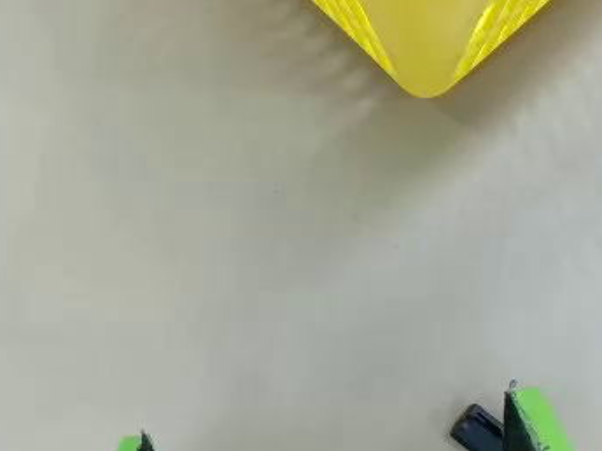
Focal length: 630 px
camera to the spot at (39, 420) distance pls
Depth: 26.1cm.

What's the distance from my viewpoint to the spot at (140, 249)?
26.2cm from the camera.

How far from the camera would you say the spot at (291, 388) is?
About 24.4cm from the camera.

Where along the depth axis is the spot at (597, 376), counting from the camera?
The camera is 22.5cm from the spot at (597, 376).

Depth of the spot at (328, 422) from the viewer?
The spot at (328, 422) sits about 24.0cm away.

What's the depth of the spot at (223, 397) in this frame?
Somewhere near 24.9cm.

